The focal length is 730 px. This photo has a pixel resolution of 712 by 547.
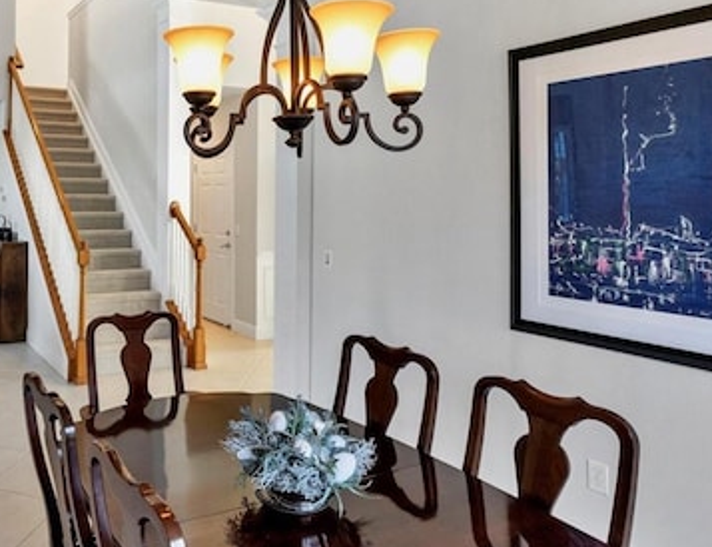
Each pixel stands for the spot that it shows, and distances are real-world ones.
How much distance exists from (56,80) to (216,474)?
785cm

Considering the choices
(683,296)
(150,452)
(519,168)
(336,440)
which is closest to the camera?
(336,440)

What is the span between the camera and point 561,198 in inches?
107

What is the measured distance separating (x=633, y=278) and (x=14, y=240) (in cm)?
608

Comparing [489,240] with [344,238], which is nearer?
[489,240]

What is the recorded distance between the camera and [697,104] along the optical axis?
232 cm

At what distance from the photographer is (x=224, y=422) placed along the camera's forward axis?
2.33 metres

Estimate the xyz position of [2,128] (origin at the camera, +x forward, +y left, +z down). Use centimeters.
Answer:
(738, 385, -156)

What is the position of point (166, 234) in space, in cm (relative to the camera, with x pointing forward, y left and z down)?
(614, 164, -34)

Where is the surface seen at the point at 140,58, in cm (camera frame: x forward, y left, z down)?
(663, 207, -206)

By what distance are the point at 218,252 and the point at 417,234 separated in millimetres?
4625

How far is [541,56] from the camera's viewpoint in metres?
2.75

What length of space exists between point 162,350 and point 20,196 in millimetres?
2255

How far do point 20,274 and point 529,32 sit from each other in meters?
5.28

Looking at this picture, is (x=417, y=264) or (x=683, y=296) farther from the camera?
(x=417, y=264)

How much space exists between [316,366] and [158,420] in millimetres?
1766

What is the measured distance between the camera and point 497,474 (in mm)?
3142

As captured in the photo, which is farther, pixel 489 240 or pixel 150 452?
pixel 489 240

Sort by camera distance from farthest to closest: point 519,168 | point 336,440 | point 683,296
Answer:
point 519,168 > point 683,296 > point 336,440

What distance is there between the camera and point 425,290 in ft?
11.0

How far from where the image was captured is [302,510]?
1.66 m

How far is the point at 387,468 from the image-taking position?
6.69ft

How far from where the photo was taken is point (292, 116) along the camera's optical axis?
188cm
